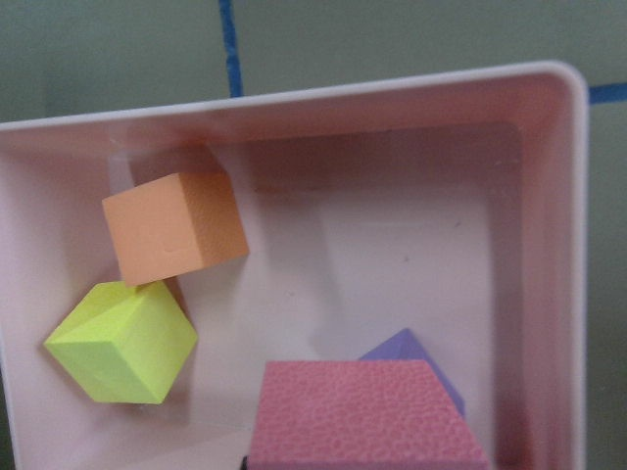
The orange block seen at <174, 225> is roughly 0.083 m across.
